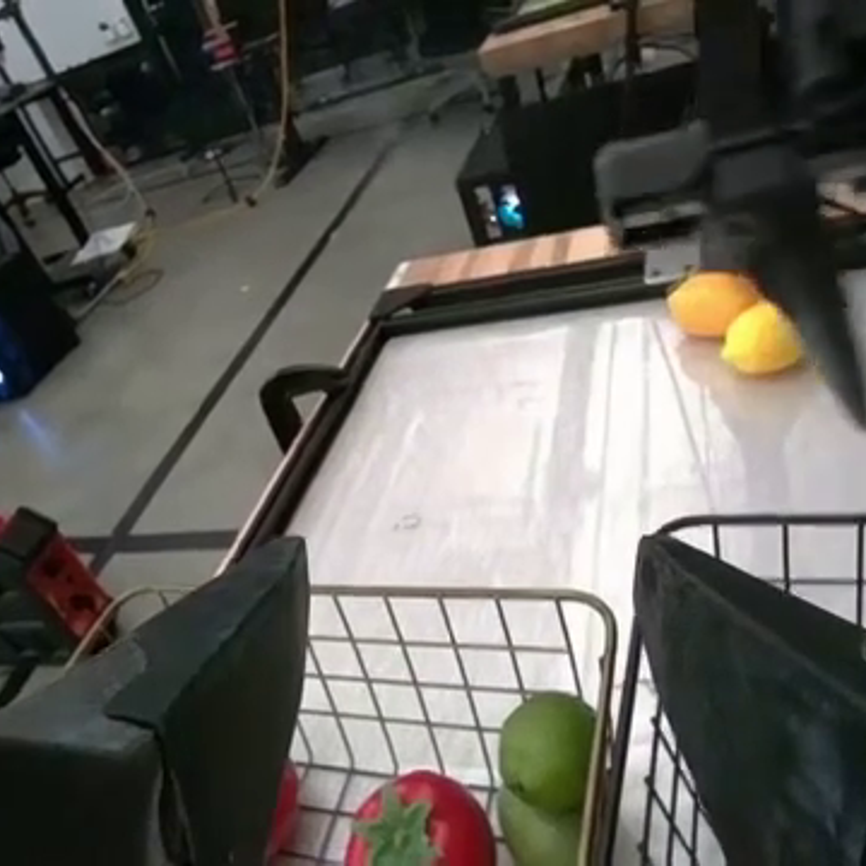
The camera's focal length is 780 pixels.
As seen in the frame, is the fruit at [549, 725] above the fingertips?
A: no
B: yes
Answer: A: no
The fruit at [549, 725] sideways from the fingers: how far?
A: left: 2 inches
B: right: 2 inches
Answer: B: right: 2 inches
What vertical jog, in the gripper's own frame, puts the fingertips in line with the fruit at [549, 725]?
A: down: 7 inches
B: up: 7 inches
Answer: A: down: 7 inches
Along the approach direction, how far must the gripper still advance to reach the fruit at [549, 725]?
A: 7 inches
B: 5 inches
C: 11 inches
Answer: A: 7 inches
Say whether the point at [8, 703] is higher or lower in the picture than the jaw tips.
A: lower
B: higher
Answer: A: lower
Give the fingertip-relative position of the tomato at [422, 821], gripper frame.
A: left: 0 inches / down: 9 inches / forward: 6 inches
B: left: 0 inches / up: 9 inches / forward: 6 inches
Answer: A: left: 0 inches / down: 9 inches / forward: 6 inches
